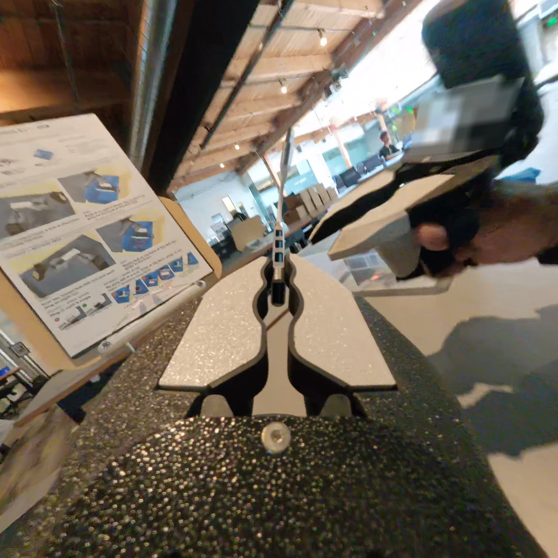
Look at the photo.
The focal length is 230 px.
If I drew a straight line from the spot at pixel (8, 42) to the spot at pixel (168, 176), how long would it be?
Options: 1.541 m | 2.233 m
2.233 m

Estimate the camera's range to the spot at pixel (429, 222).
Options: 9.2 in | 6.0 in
6.0 in

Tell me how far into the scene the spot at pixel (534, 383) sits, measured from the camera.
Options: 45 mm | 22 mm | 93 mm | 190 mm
190 mm

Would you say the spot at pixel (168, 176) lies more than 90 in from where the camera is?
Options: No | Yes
Yes

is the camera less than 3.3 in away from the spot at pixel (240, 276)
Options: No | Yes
No

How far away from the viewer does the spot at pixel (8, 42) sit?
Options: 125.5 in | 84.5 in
84.5 in

